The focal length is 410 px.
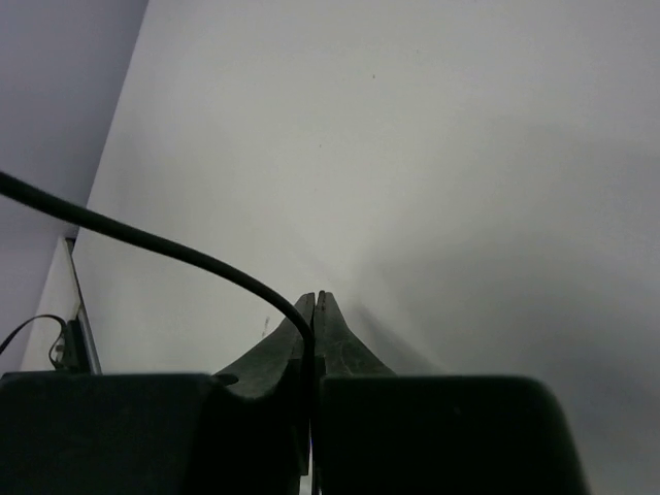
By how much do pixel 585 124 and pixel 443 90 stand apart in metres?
0.05

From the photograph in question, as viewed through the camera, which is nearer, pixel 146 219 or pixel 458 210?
pixel 458 210

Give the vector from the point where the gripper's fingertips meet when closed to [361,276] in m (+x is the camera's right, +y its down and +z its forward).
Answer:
(0.017, -0.009, 0.013)

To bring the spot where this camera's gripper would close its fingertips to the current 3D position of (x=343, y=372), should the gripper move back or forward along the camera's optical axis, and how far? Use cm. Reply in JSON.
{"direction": "back", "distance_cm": 7.1}

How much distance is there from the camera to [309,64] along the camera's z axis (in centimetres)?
21.2

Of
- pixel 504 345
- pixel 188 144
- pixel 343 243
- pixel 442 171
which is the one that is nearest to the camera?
pixel 504 345

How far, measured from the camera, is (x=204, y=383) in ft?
0.11

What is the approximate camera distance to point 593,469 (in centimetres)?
9.7

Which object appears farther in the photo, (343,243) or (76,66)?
(76,66)

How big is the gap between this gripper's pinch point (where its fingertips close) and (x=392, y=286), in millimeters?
28

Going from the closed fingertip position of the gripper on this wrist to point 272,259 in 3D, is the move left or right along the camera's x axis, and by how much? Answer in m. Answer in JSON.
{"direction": "left", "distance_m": 0.025}

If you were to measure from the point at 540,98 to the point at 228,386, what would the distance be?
117 mm

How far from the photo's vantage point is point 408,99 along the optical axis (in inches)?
6.24

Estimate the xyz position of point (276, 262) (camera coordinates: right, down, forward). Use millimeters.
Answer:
(-28, 6, 206)

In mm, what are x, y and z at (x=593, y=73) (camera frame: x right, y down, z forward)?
(72, -49, 111)

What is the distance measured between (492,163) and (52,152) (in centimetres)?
60.8

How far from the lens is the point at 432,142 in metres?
0.15

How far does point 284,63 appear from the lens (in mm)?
231

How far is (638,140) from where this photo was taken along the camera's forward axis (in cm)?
10.1

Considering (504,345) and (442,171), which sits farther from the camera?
(442,171)

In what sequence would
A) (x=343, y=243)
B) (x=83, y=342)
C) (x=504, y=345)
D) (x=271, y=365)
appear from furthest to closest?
(x=83, y=342), (x=343, y=243), (x=504, y=345), (x=271, y=365)

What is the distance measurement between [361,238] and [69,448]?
0.460ft

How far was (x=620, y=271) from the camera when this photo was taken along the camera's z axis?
0.10 meters

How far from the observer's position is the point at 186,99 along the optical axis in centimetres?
33.5

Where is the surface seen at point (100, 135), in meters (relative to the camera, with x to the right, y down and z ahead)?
(-0.324, -0.161, 0.565)

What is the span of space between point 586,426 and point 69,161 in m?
0.65

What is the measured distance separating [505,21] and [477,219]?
66 millimetres
